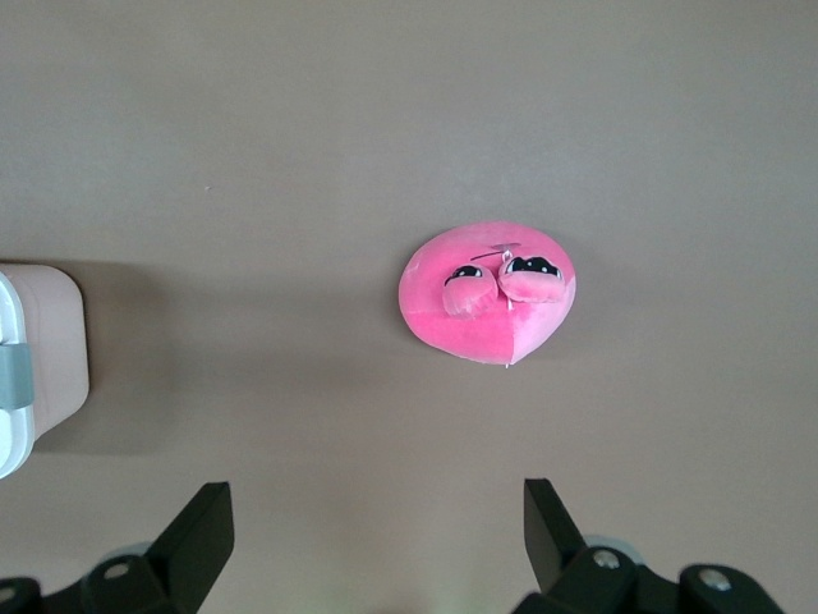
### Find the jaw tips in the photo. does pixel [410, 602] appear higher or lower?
Pixel [410, 602] is lower in the photo.

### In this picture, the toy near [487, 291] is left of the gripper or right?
From what I can see, right.

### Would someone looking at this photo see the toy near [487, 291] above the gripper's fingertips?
Yes.

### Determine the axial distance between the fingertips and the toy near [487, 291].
Around 0.266 m forward.

